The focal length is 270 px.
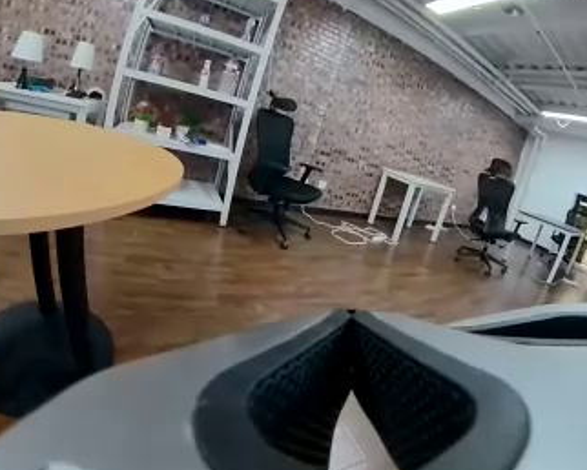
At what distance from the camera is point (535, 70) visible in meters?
2.416

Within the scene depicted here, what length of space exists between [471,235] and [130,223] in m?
4.650

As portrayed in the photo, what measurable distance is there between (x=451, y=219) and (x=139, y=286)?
4.486m

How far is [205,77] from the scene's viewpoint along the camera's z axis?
5.810ft

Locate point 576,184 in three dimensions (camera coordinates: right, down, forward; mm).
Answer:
(5261, -677, 3402)

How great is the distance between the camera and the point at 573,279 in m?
2.864

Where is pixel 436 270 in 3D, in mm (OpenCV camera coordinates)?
(1380, 397, 2479)

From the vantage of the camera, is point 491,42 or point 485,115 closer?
point 491,42

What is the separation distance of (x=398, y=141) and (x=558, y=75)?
2545 millimetres

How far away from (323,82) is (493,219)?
2.401 m

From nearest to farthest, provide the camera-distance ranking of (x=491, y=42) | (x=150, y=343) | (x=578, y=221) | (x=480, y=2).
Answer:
(x=150, y=343)
(x=480, y=2)
(x=491, y=42)
(x=578, y=221)

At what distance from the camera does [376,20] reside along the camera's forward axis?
7.769ft

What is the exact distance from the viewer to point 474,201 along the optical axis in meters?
4.253

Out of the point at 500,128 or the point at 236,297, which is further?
the point at 500,128

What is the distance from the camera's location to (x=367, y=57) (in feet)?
8.429

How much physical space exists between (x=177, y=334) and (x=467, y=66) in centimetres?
422.4

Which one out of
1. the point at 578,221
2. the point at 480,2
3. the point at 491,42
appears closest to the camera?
the point at 480,2

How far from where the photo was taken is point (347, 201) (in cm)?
333.1

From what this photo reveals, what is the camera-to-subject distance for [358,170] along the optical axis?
3.190 m

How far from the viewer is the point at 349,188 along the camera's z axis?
128.44 inches

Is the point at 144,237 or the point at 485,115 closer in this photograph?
the point at 144,237

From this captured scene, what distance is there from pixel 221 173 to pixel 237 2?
1.611 m

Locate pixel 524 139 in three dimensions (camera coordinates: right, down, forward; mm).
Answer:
(4739, -1820, 4145)
